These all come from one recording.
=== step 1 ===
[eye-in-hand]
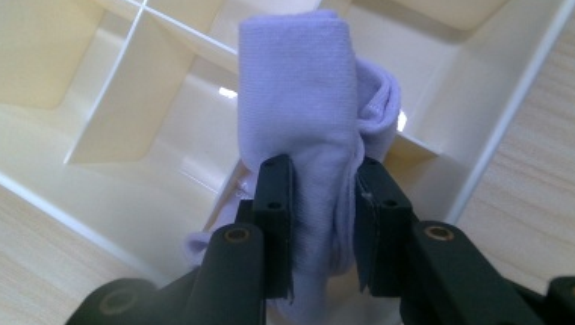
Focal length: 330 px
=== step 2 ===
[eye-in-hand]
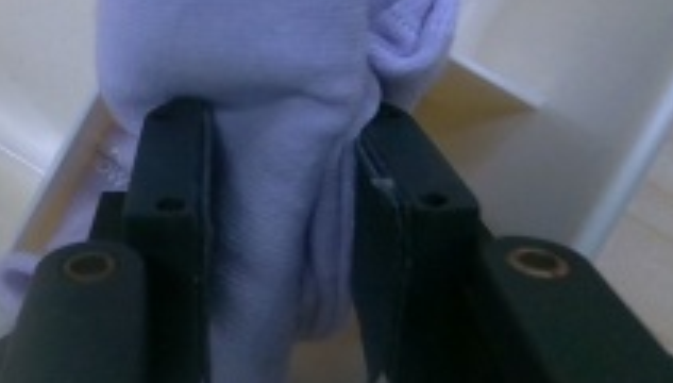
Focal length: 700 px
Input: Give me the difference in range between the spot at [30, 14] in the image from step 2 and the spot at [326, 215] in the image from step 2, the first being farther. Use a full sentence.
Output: Subtracting the depth of the spot at [326, 215] in the image from step 2 from that of the spot at [30, 14] in the image from step 2 gives 4.7 cm.
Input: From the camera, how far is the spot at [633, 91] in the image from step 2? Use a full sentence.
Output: Seen from the camera, the spot at [633, 91] in the image from step 2 lies at a depth of 8.2 cm.
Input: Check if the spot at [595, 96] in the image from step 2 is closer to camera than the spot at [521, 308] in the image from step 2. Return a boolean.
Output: false
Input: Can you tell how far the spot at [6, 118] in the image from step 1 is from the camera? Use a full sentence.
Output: From the look of it, the spot at [6, 118] in the image from step 1 is 13.2 cm from the camera.
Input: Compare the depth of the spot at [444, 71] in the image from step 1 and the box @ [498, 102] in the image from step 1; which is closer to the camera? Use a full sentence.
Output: From the camera's viewpoint, the closer of the spot at [444, 71] in the image from step 1 and the box @ [498, 102] in the image from step 1 is the box @ [498, 102] in the image from step 1.
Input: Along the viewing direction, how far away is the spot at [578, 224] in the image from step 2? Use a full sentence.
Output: The depth at the spot at [578, 224] in the image from step 2 is 7.5 cm.
